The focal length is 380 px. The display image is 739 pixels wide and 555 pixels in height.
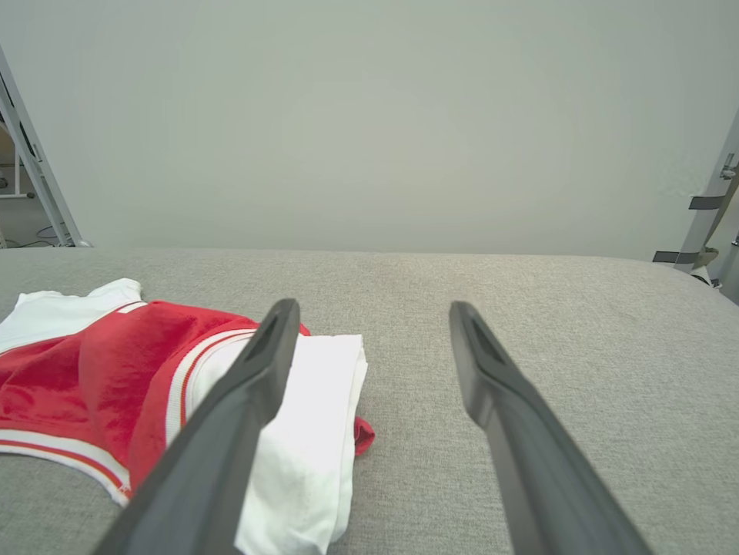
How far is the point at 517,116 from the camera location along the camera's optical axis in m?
0.547

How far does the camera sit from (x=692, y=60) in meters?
0.475

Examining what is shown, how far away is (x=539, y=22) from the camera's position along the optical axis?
0.483m

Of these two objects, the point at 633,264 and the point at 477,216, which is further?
the point at 477,216

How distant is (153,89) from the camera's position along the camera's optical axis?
61.5 centimetres

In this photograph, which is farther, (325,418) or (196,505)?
(325,418)

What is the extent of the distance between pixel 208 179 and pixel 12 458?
0.553 metres

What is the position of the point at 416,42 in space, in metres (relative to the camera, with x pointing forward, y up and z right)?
(0.518, 0.325, 0.066)

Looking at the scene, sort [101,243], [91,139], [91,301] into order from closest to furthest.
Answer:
[91,301] < [91,139] < [101,243]

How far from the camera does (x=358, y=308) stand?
357 millimetres

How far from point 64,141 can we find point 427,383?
83.5cm

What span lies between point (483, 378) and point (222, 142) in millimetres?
678

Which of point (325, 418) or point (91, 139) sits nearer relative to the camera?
point (325, 418)

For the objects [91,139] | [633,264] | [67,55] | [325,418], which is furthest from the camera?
[91,139]

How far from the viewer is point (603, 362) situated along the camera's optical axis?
11.61 inches

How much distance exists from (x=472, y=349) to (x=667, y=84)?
61.4 cm

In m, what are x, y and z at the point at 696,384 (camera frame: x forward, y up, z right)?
(0.277, -0.079, 0.242)

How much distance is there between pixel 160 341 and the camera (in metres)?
0.215

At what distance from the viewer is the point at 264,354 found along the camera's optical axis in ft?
0.288

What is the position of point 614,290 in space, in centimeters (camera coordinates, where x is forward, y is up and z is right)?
(39.1, -1.3, 25.2)

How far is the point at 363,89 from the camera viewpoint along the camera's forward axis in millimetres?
562

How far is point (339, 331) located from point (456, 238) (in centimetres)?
39.5

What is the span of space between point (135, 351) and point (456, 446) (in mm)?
199
